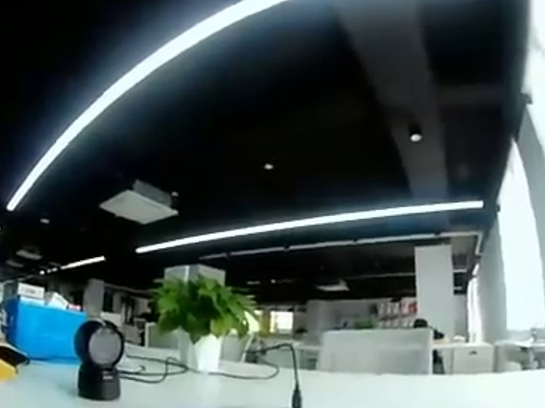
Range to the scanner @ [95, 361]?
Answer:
The scanner @ [95, 361] lies at roughly 0.41 metres from the camera.
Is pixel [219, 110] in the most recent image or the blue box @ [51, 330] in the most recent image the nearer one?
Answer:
Of pixel [219, 110] in the most recent image and the blue box @ [51, 330] in the most recent image, the shallower in depth is the blue box @ [51, 330] in the most recent image.
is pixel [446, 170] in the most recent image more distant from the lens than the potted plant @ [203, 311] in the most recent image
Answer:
Yes.
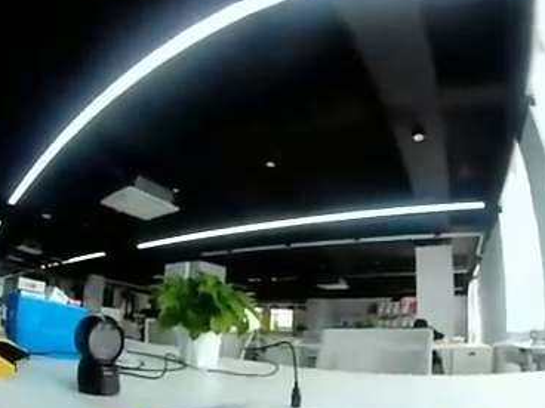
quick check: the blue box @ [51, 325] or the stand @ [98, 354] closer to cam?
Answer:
Comparing the blue box @ [51, 325] with the stand @ [98, 354], the nearer to the camera is the stand.
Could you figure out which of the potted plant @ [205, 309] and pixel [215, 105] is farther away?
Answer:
Of the two, the potted plant @ [205, 309] and pixel [215, 105], the farther is pixel [215, 105].
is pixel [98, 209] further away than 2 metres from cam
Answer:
Yes.
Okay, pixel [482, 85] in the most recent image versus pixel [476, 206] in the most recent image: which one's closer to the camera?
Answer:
Between pixel [476, 206] in the most recent image and pixel [482, 85] in the most recent image, the nearer to the camera turns out to be pixel [482, 85] in the most recent image.
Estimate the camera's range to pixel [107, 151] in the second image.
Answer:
Relative to the camera, pixel [107, 151] in the second image sits at a depth of 3.47 metres.
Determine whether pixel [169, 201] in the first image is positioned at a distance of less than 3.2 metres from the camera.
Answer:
No.
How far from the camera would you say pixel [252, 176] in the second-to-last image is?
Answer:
The picture puts pixel [252, 176] in the second-to-last image at a depth of 3.81 metres.
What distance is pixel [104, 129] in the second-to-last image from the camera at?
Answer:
From where the picture was taken, pixel [104, 129] in the second-to-last image is about 3.06 metres away.
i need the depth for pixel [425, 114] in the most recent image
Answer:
The camera sees pixel [425, 114] in the most recent image at a depth of 2.57 metres.
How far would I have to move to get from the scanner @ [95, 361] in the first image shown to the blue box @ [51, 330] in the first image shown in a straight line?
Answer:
The scanner @ [95, 361] in the first image shown and the blue box @ [51, 330] in the first image shown are 0.35 metres apart.
